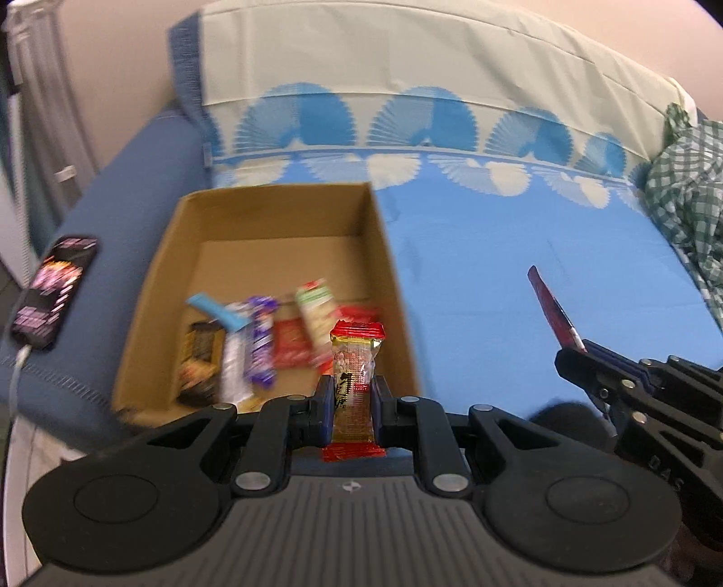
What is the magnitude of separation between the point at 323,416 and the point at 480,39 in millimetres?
829

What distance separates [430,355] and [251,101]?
2.017ft

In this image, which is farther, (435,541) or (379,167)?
(379,167)

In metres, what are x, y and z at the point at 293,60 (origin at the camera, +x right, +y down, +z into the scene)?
(-0.128, -0.503, 0.560)

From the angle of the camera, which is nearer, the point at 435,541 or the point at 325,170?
the point at 435,541

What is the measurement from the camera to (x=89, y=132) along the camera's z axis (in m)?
0.701

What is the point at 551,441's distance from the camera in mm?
68

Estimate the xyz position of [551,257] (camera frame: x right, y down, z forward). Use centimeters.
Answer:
(38.6, -8.9, 57.7)

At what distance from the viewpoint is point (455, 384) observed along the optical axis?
1.370 feet

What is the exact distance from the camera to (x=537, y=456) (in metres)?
0.062

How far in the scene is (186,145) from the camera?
21.82 inches

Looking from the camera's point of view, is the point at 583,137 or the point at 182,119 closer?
the point at 182,119

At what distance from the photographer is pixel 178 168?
0.509 meters

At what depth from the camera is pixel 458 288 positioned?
0.518 meters

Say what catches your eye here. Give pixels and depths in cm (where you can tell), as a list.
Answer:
- open cardboard box (393, 280): 35.8 cm
- bed (520, 280): 53.5 cm
- lit-up phone (54, 293)
- pale cream pillow (407, 59): 58.4 cm
- clear peanut packet (354, 361)

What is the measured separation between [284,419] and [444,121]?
0.789 meters

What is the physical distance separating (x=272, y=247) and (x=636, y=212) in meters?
1.018

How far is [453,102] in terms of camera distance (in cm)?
65.5
